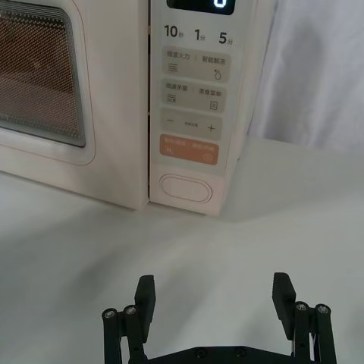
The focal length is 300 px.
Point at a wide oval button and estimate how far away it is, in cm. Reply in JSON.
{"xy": [186, 188], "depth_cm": 32.0}
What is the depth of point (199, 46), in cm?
24.1
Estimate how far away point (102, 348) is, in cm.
21.8
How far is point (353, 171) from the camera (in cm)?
47.8
